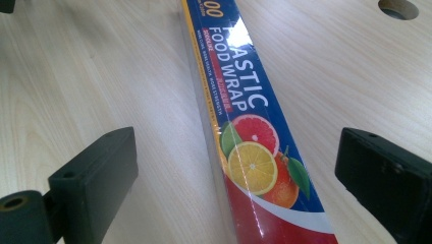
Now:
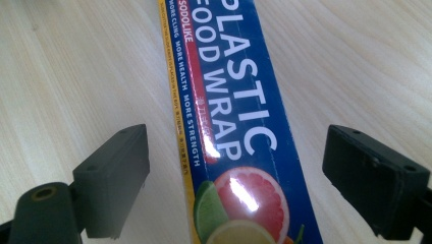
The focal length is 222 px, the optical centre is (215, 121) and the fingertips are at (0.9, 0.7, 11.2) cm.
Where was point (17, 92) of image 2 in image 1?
[77, 97]
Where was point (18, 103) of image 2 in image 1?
[78, 103]
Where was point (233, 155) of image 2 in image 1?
[241, 108]
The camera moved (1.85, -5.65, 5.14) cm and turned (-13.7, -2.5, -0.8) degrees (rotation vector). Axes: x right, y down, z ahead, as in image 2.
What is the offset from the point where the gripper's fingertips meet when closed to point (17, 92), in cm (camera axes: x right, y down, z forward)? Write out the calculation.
Same point in image 1: (77, 97)
Lens distortion: small
With the camera's turn undone = (77, 97) rotated by (13.7, 2.5, 0.8) degrees = (83, 40)
Parallax in x = 83 − 17 = 66 px
Pixels from centre = 83 − 215 = -132 px
Depth = (focal length × move right − pixels from centre × move ahead) / parallax = (222 × 1.85 − (-132) × 5.14) / 66 = (410.7 − (-678.48)) / 66 = 1089.18 / 66 = 16.5 cm
Right of the camera = (x − centre x) × depth / focal length = (17 − 215) × 16.5 / 222 = -14.7 cm
Down from the camera = (y − centre y) × depth / focal length = (92 − 121) × 16.5 / 222 = -2.2 cm
Offset = (right, down, depth) − fingertips = (-14.7, -2.2, 16.5) − (0.9, 0.7, 11.2) = (-15.6, -2.9, 5.3) cm
Between the fingers? no
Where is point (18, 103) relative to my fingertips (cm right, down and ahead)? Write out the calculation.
Same point in image 1: (78, 103)
Lens distortion: small
With the camera's turn undone = (78, 103) rotated by (13.7, 2.5, 0.8) degrees = (85, 47)
Parallax in x = 85 − 18 = 67 px
Pixels from centre = 85 − 215 = -130 px
Depth = (focal length × move right − pixels from centre × move ahead) / parallax = (222 × 1.85 − (-130) × 5.14) / 67 = (410.7 − (-668.2)) / 67 = 1078.9 / 67 = 16.1 cm
Right of the camera = (x − centre x) × depth / focal length = (18 − 215) × 16.1 / 222 = -14.3 cm
Down from the camera = (y − centre y) × depth / focal length = (103 − 121) × 16.1 / 222 = -1.3 cm
Offset = (right, down, depth) − fingertips = (-14.3, -1.3, 16.1) − (0.9, 0.7, 11.2) = (-15.2, -2.0, 4.9) cm
Between the fingers? no
